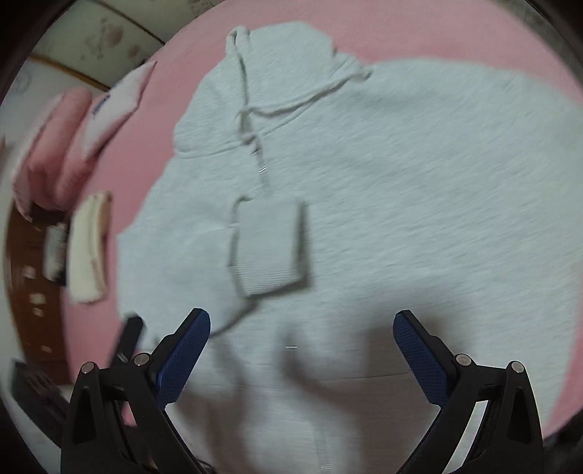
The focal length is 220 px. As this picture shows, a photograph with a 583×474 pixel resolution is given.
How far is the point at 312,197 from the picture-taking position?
248 millimetres

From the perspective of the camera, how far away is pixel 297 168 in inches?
10.21

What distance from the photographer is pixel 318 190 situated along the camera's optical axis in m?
0.25

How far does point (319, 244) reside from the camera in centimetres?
23.9

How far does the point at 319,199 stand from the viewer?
0.805 ft

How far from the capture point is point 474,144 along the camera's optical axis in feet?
0.58

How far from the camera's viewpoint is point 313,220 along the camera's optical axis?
24.4 cm

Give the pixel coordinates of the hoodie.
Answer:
[401, 204]

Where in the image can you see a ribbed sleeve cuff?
[268, 248]

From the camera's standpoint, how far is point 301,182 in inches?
10.07

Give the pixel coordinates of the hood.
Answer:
(277,73)

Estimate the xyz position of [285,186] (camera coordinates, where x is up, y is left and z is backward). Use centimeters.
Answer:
(7.2, 1.0, -26.3)
